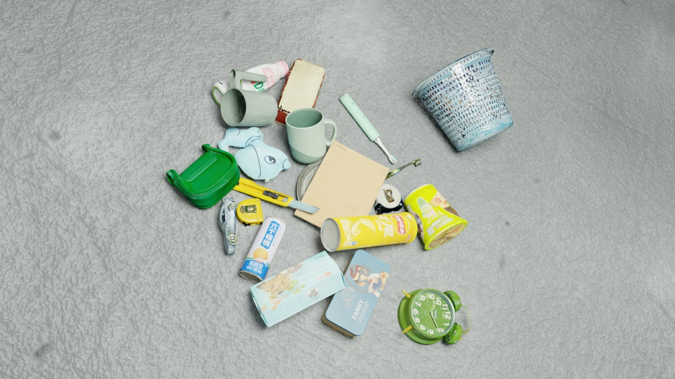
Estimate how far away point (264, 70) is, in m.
1.13
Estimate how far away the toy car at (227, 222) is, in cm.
100.1
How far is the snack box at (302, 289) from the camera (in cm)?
95.4
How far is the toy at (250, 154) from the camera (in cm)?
109.0
